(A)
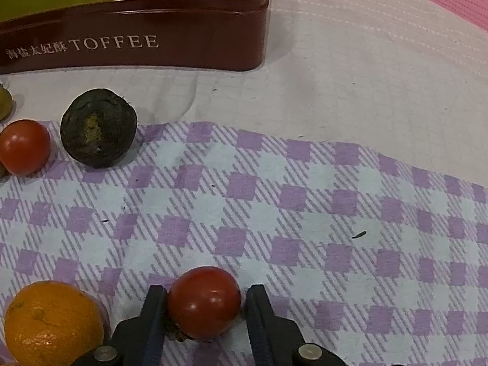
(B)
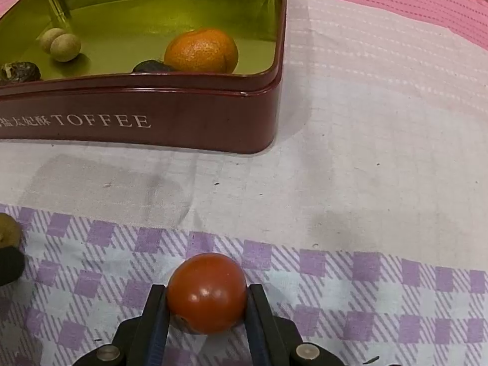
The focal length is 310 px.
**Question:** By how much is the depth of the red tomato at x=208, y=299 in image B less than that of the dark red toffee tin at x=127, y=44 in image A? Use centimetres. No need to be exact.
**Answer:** 5

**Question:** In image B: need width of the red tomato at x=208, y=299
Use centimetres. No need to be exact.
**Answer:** 3

